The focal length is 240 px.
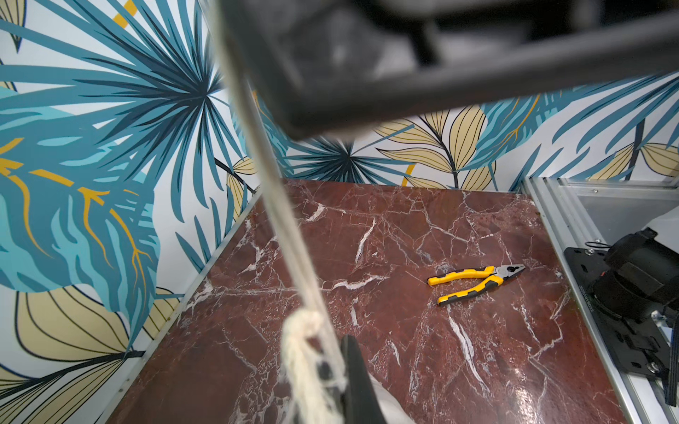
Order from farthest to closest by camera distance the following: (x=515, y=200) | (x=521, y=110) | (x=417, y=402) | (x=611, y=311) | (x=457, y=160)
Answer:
(x=457, y=160) → (x=515, y=200) → (x=521, y=110) → (x=611, y=311) → (x=417, y=402)

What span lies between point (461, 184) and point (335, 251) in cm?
41.5

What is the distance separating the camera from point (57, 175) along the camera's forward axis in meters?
0.326

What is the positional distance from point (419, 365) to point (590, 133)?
1.961 feet

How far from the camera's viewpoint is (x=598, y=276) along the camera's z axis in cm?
41.2

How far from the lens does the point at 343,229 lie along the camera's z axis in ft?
1.886

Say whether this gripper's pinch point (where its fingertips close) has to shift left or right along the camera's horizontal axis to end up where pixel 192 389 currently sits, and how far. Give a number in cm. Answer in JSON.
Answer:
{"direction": "left", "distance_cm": 23.5}

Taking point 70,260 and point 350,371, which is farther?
point 70,260

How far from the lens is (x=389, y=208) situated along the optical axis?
0.607 meters

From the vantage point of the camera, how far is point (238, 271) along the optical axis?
1.732 feet

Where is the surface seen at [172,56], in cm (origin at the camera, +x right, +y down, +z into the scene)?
(-33.0, -28.6, 47.0)

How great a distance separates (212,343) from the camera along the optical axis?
0.426 m

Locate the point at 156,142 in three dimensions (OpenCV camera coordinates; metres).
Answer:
(-0.346, -0.121, 0.451)

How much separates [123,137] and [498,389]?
27.05 inches

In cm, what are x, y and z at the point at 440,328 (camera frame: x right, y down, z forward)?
(17.0, 18.5, 39.8)

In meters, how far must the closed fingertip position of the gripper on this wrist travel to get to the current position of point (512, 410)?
0.380

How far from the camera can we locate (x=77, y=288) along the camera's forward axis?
1.157 ft

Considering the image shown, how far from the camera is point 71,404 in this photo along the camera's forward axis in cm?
35.3

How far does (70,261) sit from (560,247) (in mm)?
840

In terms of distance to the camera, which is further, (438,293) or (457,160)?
(457,160)

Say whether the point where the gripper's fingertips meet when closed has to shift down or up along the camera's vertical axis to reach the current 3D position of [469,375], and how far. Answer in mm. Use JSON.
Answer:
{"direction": "down", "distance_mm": 177}

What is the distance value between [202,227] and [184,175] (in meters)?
0.120

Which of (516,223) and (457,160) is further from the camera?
(457,160)

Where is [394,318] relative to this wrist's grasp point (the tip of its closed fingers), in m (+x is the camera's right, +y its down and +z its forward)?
(0.098, 0.127, 0.324)

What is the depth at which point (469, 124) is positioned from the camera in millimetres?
567

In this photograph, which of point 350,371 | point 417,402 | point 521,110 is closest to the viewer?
point 350,371

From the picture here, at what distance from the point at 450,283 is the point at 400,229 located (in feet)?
0.497
